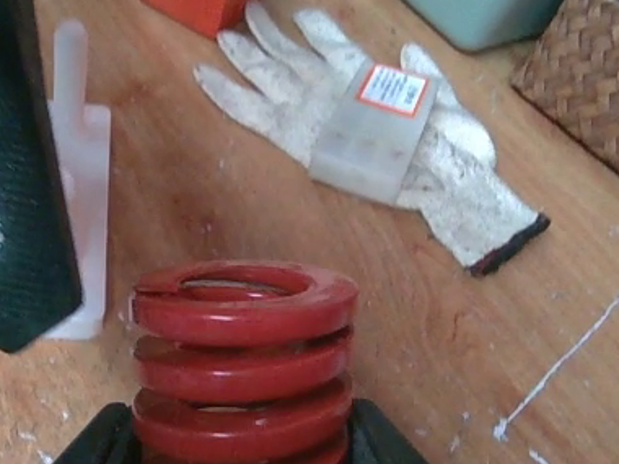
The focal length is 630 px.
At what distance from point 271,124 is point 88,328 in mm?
155

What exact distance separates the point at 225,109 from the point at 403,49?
0.143m

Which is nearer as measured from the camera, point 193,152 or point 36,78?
point 36,78

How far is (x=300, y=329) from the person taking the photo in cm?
7.5

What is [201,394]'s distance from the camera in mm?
73

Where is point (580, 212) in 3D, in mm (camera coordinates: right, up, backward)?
(159, 12, -394)

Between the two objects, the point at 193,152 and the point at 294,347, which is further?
the point at 193,152

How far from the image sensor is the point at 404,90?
0.369 metres

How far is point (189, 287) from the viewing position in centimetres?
8.9

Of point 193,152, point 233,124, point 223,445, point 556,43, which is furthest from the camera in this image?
point 556,43

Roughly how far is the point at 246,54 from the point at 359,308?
171mm

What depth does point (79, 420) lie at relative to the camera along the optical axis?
0.751ft

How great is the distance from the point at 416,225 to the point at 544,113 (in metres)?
0.162

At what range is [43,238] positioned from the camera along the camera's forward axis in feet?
0.291

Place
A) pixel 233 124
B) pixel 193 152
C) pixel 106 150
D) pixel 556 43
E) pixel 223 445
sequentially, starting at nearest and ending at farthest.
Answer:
pixel 223 445, pixel 106 150, pixel 193 152, pixel 233 124, pixel 556 43

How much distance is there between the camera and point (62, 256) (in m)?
0.090

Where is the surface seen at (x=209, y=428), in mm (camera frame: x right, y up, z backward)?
(-12, -23, -73)

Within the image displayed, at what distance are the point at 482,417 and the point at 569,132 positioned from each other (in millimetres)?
233

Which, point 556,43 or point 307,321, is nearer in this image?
point 307,321

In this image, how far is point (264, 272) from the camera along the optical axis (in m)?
0.093

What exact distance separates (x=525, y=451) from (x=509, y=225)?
0.393 ft

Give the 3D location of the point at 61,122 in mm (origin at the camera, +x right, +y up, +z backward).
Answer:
(-115, 51, -281)

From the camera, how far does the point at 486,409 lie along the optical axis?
29.1cm
